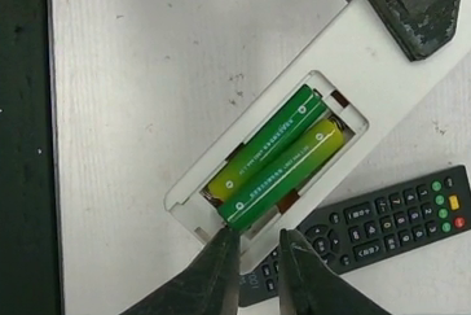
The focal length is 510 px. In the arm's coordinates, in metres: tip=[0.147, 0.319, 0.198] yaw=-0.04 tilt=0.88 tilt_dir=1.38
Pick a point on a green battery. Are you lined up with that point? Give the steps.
Green battery: at (300, 160)
Spot straight below the gripper: (257, 241)
Error right in the image ≈ 0.012 m
Error up in the image ≈ 0.024 m
Image right, in the arm's axes = (cos(yaw), sin(yaw)) = (cos(-0.04), sin(-0.04)) = (0.999, -0.040)
Image up, in the arm's axes = (-sin(yaw), cos(yaw)) = (0.040, 0.999)
Move = error right * image right + error up * image up = 0.012 * (0.999, -0.040) + 0.024 * (0.040, 0.999) = (0.013, 0.023) m
New position = tip + move = (0.147, 0.319) + (0.013, 0.023) = (0.160, 0.342) m
Length of the move = sqrt(0.013^2 + 0.023^2) = 0.026 m
Lined up (within 0.02 m)? 0.026 >= 0.02, so no
